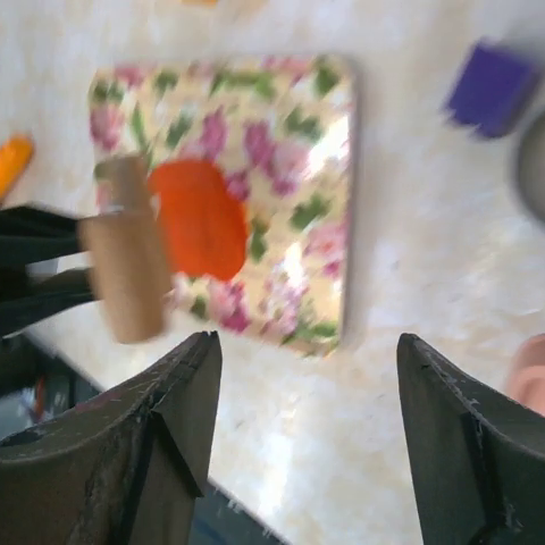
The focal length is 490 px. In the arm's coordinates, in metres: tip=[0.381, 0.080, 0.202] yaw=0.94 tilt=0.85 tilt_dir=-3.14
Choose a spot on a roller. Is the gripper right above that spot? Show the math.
Roller: at (128, 265)
Where the gripper would land: (482, 255)
Offset right in the picture ≈ -0.106 m
Offset up in the picture ≈ 0.010 m (measured parallel to the ground, though from here the point appears below the landing spot)
Picture right, in the arm's axes = (cos(yaw), sin(yaw)) = (cos(0.94), sin(0.94)) = (0.590, 0.808)
Picture up, in the arm's axes = (-sin(yaw), cos(yaw)) = (-0.808, 0.590)
Move = offset right × picture right + offset up × picture up = -0.106 × (0.590, 0.808) + 0.010 × (-0.808, 0.590) = (-0.071, -0.080) m
Target = tip + move = (0.381, 0.080) + (-0.071, -0.080) = (0.310, 0.000) m
Distance to move = √((-0.071)² + (-0.080)²) = 0.107 m
Lined up (within 0.02 m)? 0.107 ≥ 0.02, so no
